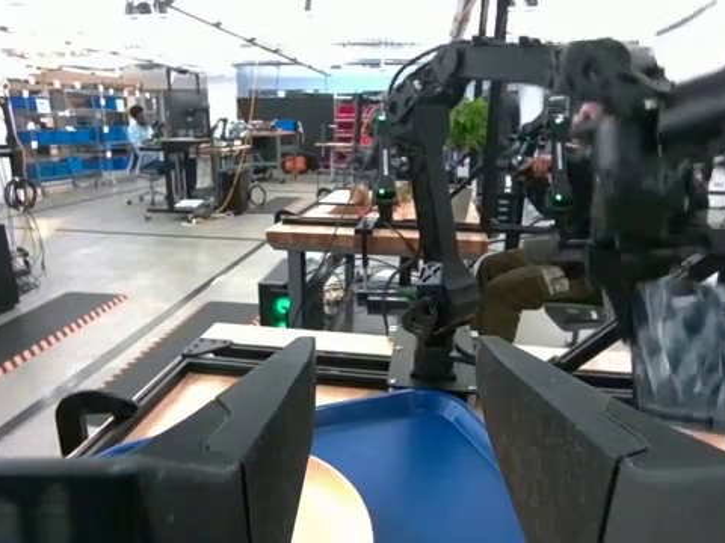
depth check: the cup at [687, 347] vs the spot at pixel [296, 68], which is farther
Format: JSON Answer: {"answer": "spot at pixel [296, 68]"}
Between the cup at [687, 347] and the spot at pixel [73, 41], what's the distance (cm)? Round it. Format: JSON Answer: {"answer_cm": 618}
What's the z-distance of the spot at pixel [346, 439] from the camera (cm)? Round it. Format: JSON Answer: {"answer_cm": 59}
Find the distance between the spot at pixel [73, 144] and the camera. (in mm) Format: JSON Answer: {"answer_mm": 5327}
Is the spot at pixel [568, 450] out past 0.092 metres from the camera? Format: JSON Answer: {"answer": false}
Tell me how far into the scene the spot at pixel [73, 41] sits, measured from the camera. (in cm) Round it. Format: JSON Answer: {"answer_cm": 503}
